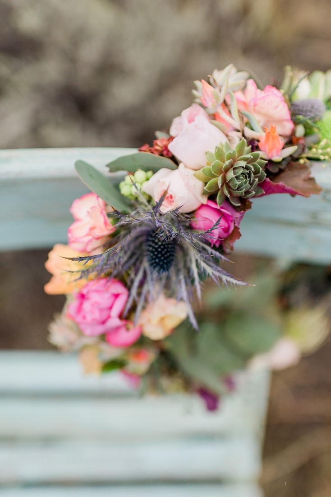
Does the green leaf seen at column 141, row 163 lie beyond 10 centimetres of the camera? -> Yes
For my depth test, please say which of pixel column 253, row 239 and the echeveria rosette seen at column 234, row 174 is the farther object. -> Pixel column 253, row 239
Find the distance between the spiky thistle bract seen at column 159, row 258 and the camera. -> Approx. 34.0 centimetres
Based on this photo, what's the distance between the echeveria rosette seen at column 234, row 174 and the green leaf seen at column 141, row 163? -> Approx. 6.3 centimetres
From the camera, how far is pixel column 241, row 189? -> Approx. 30.4 centimetres
